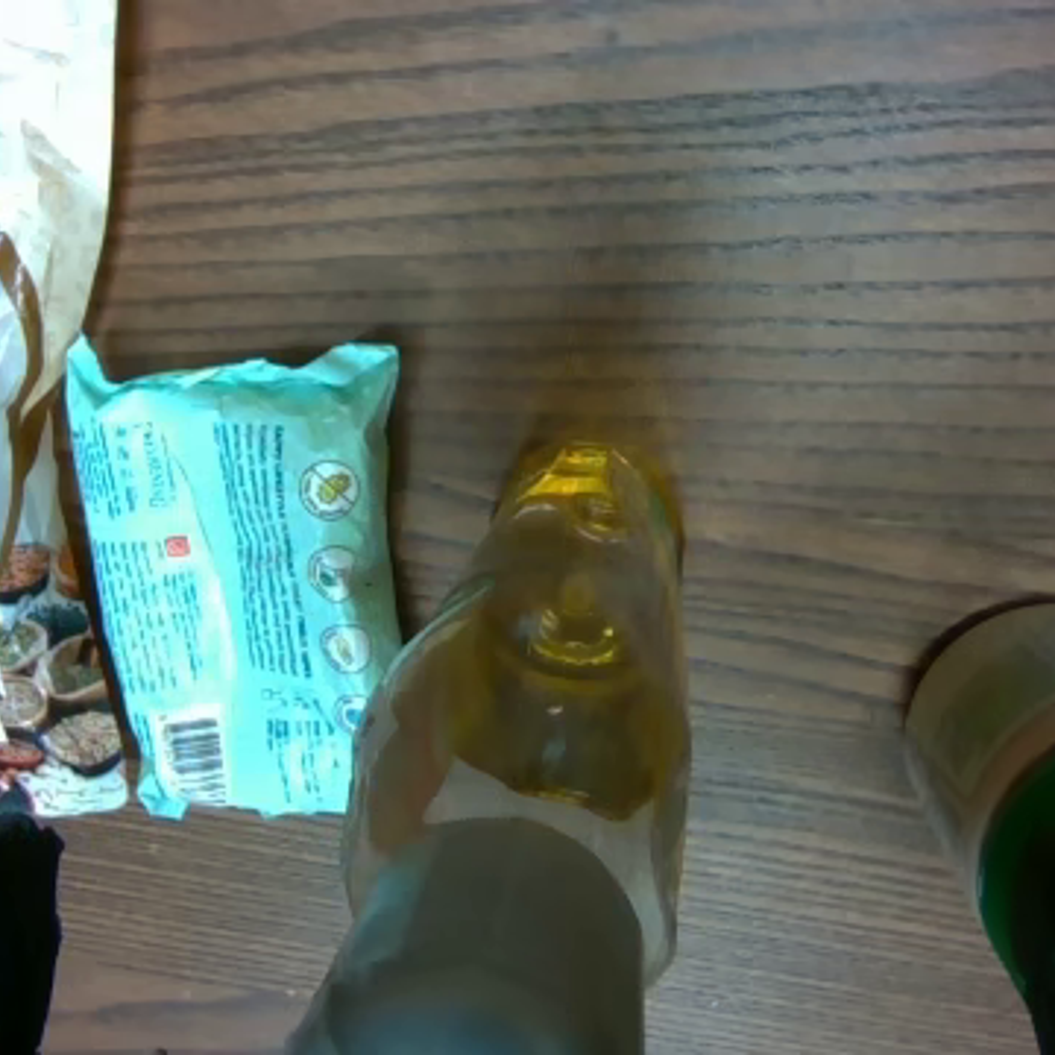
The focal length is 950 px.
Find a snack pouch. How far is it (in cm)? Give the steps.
Location: (235, 452)
Endpoints: (97, 580), (390, 577)
Apparent size = sqrt((390 - 97)^2 + (580 - 577)^2) = 293 px
Actual size ≈ 6.9 cm
Depth = focal length * actual size / apparent size = 950 * 6.9 / 293 = 22.4 cm
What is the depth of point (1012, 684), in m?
0.20
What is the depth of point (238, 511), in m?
0.21
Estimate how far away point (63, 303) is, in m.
0.21
